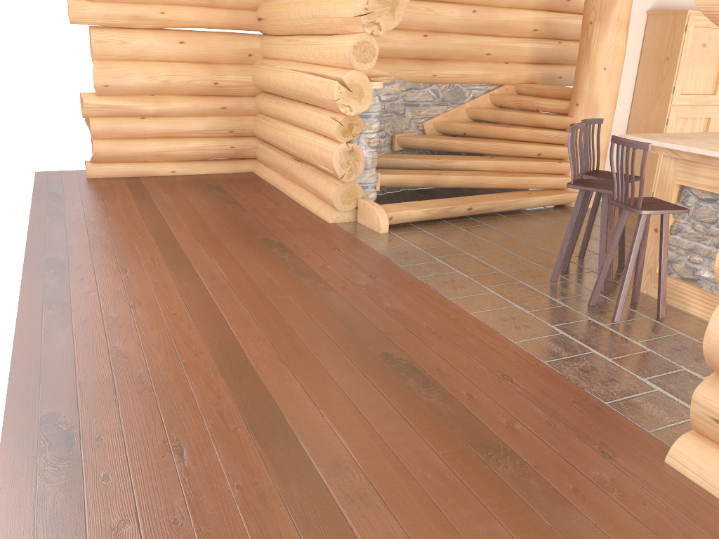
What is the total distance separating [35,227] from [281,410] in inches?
169

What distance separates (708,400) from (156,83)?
7.72 m

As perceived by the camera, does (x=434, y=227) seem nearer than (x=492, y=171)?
Yes

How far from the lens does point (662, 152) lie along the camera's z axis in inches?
191

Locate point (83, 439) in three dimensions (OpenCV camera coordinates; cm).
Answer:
(-134, 83, 303)

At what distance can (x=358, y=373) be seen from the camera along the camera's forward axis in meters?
3.75

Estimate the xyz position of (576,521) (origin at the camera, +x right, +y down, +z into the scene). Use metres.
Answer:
(0.92, 1.06, 2.63)

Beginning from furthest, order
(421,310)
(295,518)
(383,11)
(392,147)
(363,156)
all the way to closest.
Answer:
(392,147) → (363,156) → (383,11) → (421,310) → (295,518)

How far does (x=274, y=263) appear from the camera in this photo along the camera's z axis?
5554 millimetres

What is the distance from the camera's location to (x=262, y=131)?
8876 mm

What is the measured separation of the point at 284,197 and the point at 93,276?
326 centimetres

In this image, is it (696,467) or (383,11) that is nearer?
(696,467)

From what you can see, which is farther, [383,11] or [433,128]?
[433,128]

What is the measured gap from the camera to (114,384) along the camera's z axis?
11.5 feet

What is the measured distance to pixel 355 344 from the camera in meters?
4.11

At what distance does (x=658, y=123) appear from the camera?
7.79 meters

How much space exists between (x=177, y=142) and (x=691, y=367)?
23.8 feet

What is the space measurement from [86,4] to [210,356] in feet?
20.2

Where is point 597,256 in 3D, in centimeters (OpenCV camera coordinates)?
(234, -13, 612)

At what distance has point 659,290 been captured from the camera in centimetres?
466

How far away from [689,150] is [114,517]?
4.37 metres

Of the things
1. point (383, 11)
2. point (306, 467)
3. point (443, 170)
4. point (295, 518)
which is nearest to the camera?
point (295, 518)

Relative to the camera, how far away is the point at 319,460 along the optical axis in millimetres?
2947
